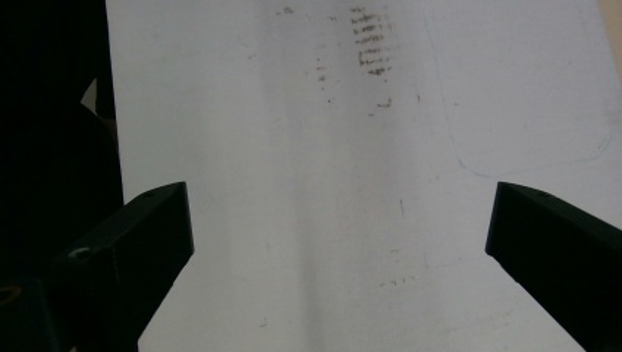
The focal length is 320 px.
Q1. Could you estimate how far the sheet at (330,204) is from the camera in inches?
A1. 11.2 inches

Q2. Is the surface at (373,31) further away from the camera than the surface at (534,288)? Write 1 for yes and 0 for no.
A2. 1

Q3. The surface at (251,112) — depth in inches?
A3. 11.4 inches

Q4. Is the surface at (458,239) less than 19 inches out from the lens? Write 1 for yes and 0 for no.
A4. 1

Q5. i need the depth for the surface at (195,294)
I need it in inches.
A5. 10.3 inches

